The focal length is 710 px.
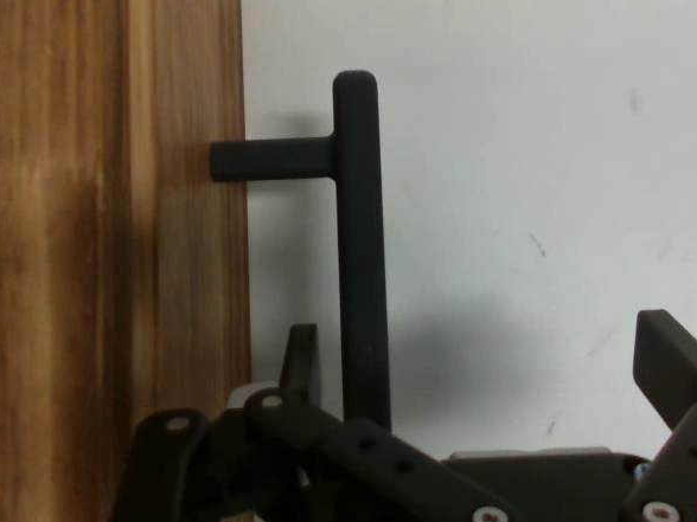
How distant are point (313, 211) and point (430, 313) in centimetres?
6.3

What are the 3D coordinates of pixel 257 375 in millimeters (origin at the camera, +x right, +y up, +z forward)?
(-36, -46, 288)

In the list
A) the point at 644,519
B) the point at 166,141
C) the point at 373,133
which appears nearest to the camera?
the point at 644,519

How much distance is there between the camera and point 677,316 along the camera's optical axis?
0.274 metres

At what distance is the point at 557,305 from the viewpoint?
0.279 metres

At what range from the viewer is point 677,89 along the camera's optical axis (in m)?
0.281

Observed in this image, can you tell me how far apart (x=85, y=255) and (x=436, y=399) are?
0.157 metres

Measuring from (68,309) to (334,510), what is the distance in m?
0.086

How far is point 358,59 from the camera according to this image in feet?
0.969

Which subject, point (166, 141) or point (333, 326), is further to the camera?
point (333, 326)

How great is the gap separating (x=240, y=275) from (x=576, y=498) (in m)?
0.188

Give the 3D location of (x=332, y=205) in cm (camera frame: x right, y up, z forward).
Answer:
(-0.7, 2.3, 29.3)

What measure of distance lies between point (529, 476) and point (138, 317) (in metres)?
0.102

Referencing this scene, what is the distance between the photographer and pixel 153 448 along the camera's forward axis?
122 millimetres

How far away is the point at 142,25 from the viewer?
0.184 m

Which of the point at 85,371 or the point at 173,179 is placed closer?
the point at 85,371

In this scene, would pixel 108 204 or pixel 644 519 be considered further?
pixel 108 204

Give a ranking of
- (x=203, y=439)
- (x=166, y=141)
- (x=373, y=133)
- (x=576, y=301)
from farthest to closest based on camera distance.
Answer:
1. (x=576, y=301)
2. (x=373, y=133)
3. (x=166, y=141)
4. (x=203, y=439)

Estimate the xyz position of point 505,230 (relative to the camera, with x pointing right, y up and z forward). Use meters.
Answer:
(0.062, 0.012, 0.283)

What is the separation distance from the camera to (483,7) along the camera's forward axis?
0.292 m

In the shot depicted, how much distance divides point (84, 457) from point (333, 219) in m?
0.153

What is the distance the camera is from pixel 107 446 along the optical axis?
163 mm

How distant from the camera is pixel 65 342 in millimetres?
165
